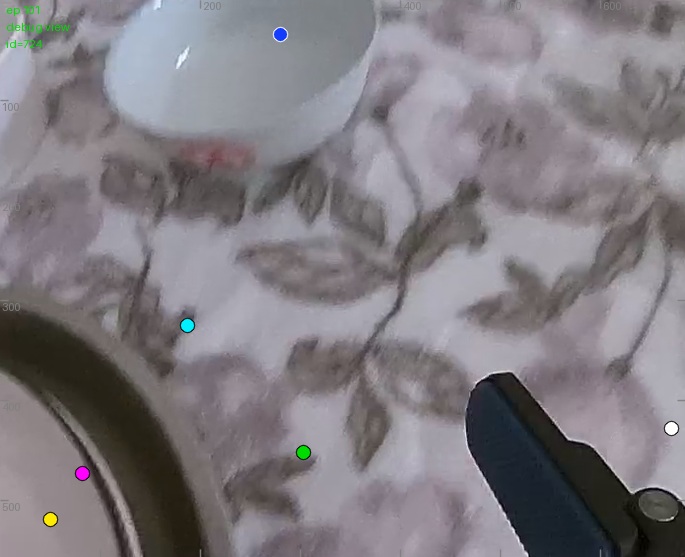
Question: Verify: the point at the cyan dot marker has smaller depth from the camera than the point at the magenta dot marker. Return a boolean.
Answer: False

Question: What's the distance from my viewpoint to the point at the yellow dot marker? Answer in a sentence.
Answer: Seen from the camera, the point at the yellow dot marker lies at a depth of 164 mm.

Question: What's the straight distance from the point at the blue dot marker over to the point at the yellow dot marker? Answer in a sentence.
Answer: Going straight from the point at the blue dot marker to the point at the yellow dot marker covers 221 mm.

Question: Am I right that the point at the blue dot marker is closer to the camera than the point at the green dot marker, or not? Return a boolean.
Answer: False

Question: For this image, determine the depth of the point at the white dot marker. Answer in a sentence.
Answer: The depth of the point at the white dot marker is 178 mm.

